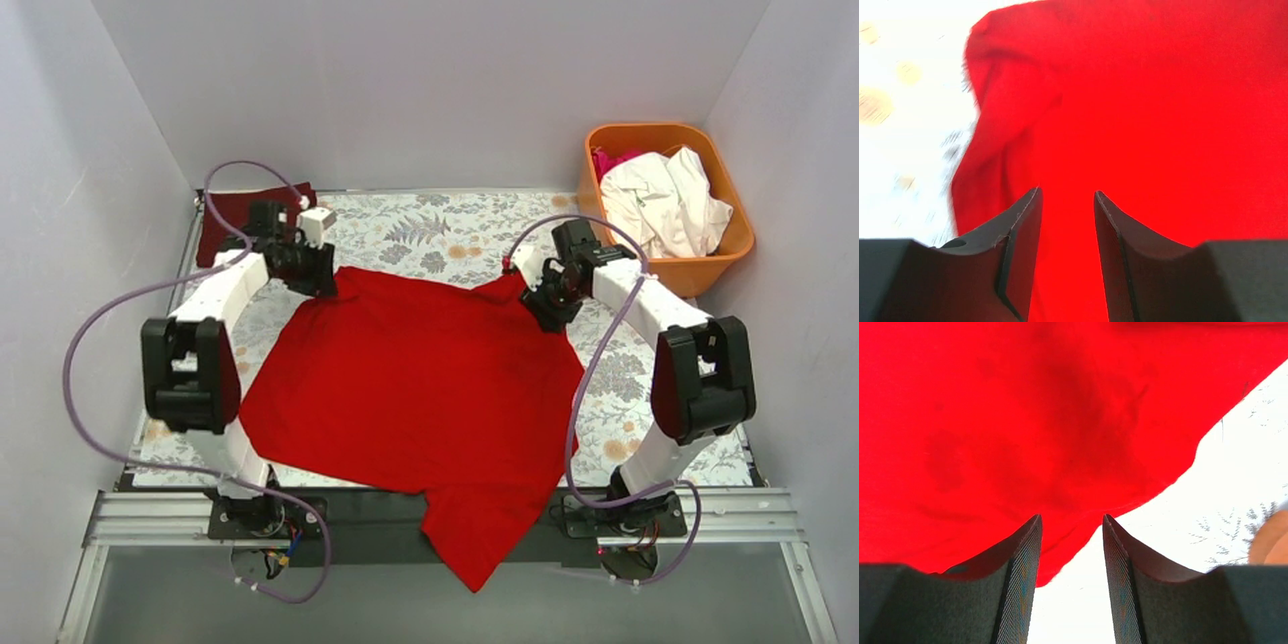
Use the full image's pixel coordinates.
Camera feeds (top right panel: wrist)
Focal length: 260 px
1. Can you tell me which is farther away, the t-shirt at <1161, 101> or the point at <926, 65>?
Comparing the t-shirt at <1161, 101> with the point at <926, 65>, the object at greater depth is the t-shirt at <1161, 101>.
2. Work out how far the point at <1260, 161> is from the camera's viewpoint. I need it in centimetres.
Relative to the camera, the point at <1260, 161> sits at a depth of 29.6 centimeters.
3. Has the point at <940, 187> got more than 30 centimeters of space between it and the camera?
nope
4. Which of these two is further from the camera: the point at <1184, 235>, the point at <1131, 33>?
Seen from the camera, of the point at <1184, 235> and the point at <1131, 33> the further one is the point at <1184, 235>.
